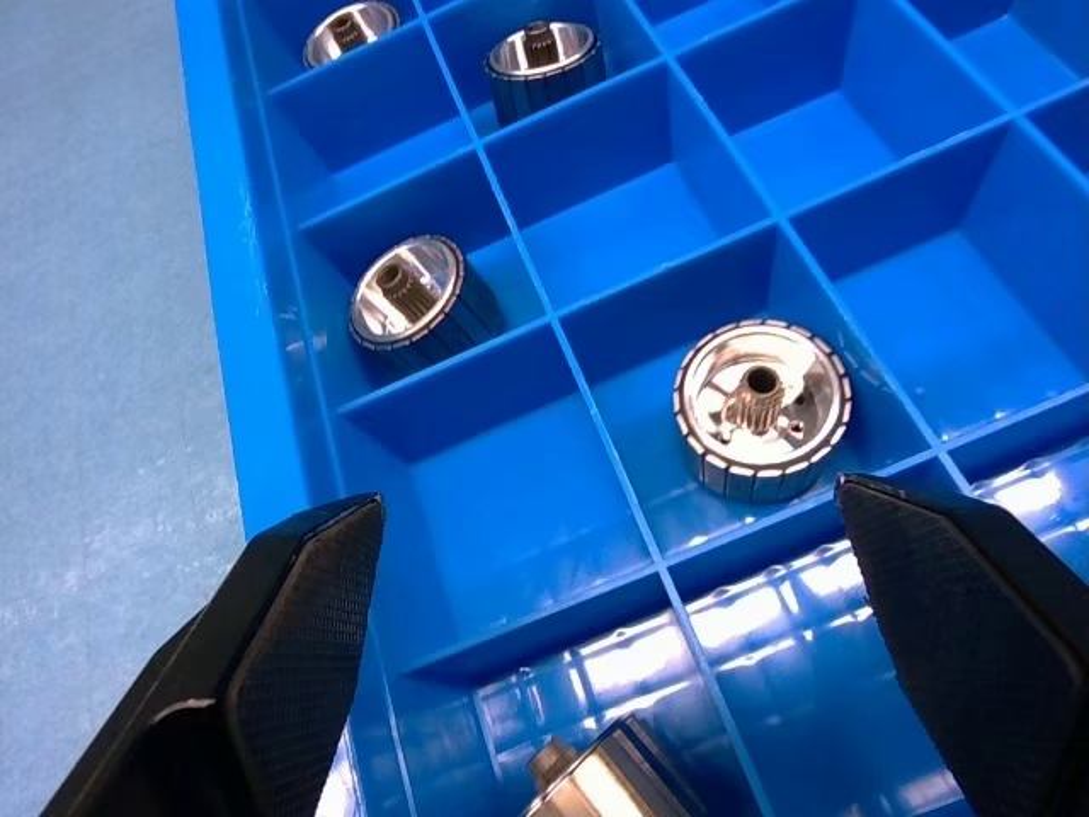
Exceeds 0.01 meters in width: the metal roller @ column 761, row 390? yes
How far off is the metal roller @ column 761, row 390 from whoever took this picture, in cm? 14.1
